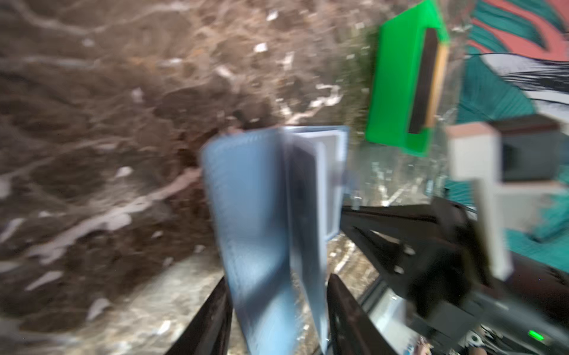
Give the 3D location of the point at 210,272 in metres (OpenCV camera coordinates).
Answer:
(-0.041, 0.057, 0.120)

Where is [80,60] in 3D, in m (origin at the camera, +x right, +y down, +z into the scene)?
(-0.072, -0.038, 0.072)

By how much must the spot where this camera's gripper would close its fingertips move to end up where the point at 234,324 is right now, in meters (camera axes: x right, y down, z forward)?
(-0.030, 0.049, 0.045)

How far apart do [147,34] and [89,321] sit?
11.8 centimetres

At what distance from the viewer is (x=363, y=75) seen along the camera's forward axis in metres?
0.200

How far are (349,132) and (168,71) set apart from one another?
16.4 cm

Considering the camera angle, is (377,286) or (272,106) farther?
(377,286)

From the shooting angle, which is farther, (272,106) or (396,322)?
(396,322)

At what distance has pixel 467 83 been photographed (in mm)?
555

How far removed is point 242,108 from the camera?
0.386 ft

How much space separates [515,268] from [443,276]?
44 millimetres

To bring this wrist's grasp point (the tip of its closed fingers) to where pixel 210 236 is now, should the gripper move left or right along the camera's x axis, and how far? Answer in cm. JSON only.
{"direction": "left", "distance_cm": 3.9}

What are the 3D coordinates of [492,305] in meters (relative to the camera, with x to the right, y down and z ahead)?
(0.124, 0.073, 0.116)

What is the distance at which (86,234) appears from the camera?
8.1 centimetres

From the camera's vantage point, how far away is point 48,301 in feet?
0.252

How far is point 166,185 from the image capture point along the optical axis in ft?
0.320

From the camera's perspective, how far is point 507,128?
11.0cm

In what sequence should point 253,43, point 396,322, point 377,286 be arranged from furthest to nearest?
point 396,322 > point 377,286 > point 253,43

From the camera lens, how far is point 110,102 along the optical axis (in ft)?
0.261

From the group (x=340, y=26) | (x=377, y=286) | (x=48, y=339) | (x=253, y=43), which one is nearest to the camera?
(x=48, y=339)

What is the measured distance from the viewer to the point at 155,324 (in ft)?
0.341

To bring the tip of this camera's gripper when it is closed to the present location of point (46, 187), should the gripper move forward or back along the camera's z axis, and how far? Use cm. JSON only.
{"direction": "back", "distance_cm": 2.2}

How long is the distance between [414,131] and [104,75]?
0.250 meters

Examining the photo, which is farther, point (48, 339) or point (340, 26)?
point (340, 26)

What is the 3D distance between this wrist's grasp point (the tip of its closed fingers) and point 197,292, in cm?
5.4

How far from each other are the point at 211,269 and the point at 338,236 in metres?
0.143
